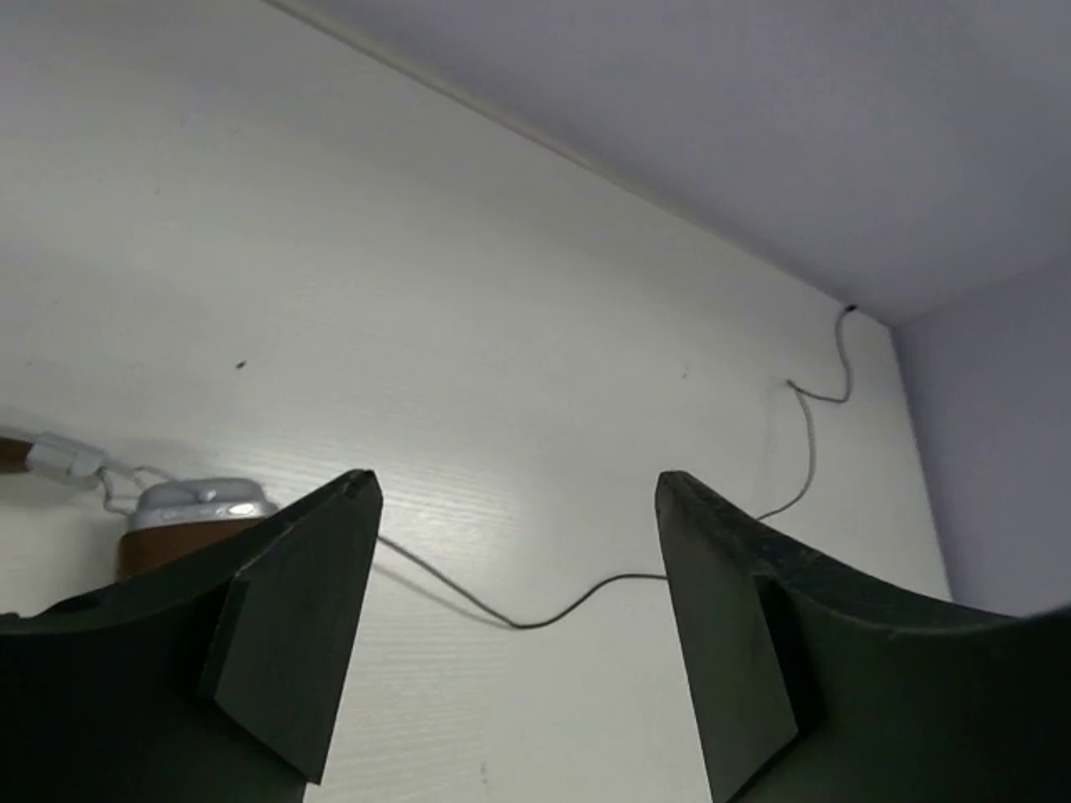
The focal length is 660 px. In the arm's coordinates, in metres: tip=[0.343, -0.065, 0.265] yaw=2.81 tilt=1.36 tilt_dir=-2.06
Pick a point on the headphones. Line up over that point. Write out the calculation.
Headphones: at (176, 517)
Going straight down, the gripper lands at: (249, 609)
Gap right in the picture: about -0.048 m
Gap up in the picture: about 0.029 m
Picture right, in the arm's axes = (cos(yaw), sin(yaw)) = (cos(2.81), sin(2.81)) = (-0.946, 0.326)
Picture up, in the arm's axes = (-sin(yaw), cos(yaw)) = (-0.326, -0.946)
Move = gap right * picture right + gap up * picture up = -0.048 * (-0.946, 0.326) + 0.029 * (-0.326, -0.946) = (0.036, -0.043) m
Goal = tip + move = (0.343, -0.065) + (0.036, -0.043) = (0.379, -0.108) m
Distance to move = sqrt(0.036^2 + (-0.043)^2) = 0.056 m
Lined up already (within 0.02 m)? 0.056 >= 0.02, so no
